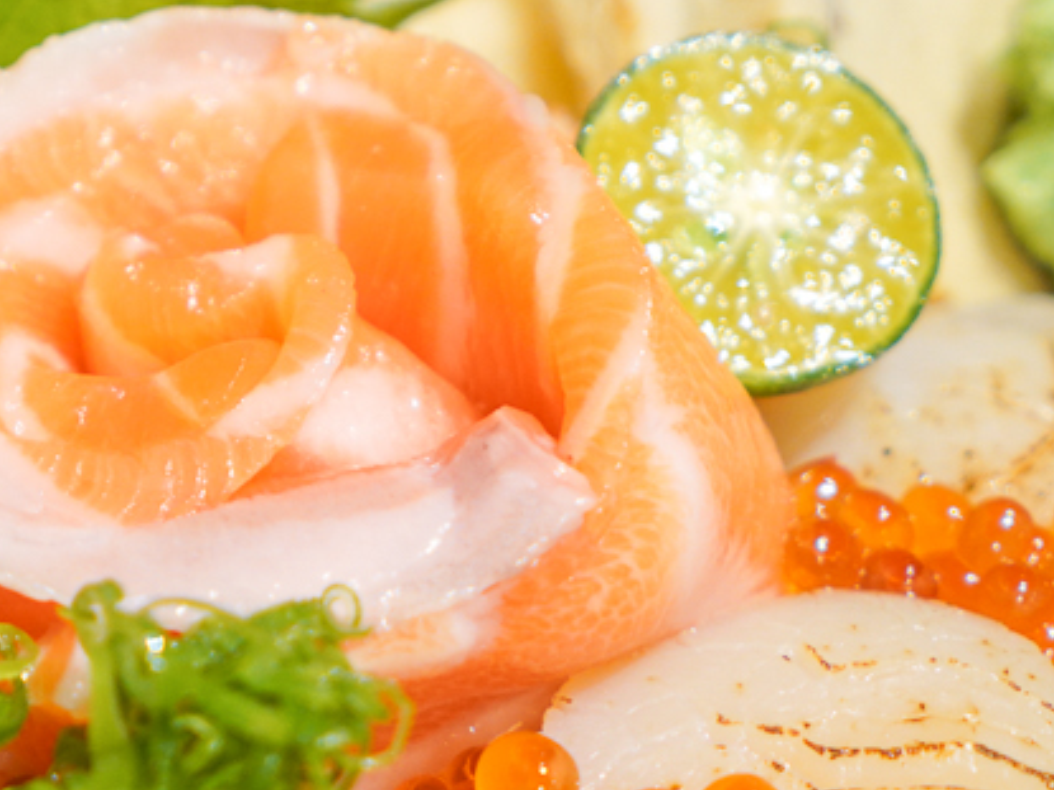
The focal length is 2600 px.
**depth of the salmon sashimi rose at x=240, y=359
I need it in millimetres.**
178 mm

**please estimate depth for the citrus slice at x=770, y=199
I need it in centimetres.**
19.7 cm

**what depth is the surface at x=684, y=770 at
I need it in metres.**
0.165 m

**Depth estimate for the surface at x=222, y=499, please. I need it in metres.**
0.172 m

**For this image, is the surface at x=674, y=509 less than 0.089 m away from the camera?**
No

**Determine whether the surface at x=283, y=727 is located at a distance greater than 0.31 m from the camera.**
No

